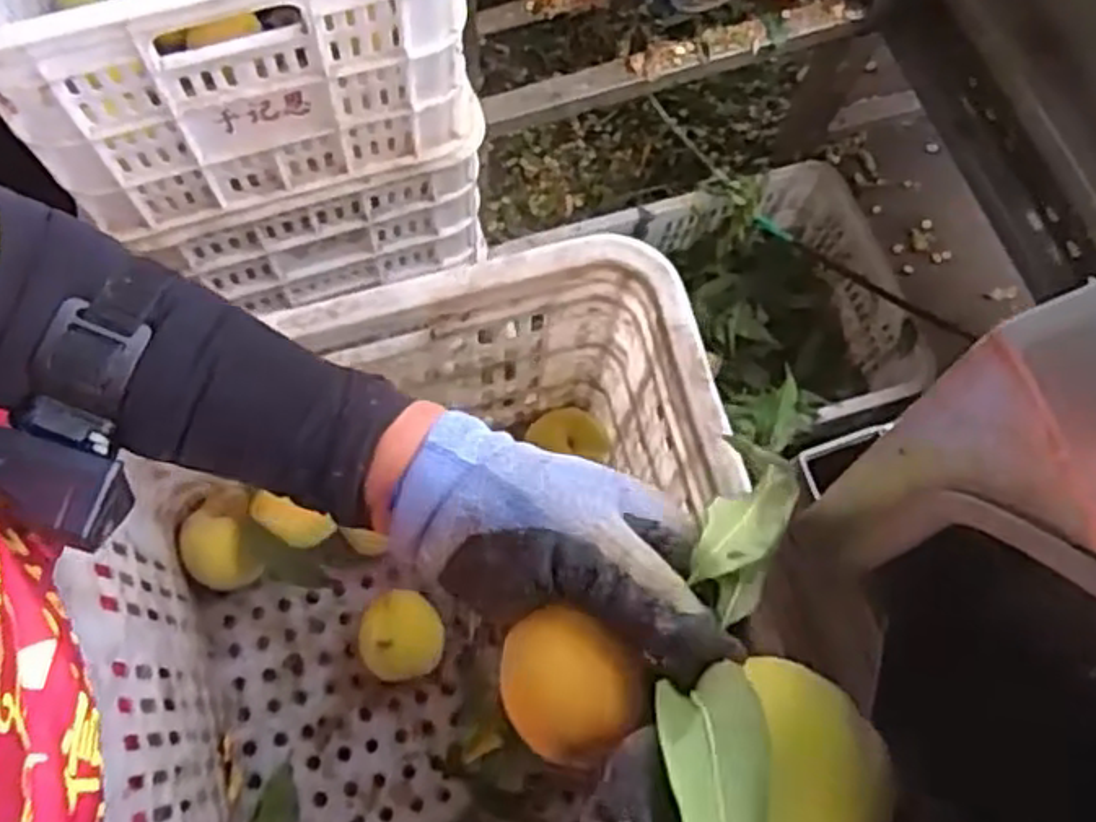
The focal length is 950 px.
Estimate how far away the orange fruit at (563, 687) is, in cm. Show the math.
Edges: (572, 608), (572, 767)
Physical span ≈ 5.5 cm
Span in pixels = 767 - 608 = 159 px
Depth = focal length · physical span / span in pixels = 950 · 5.5 / 159 = 32.9 cm
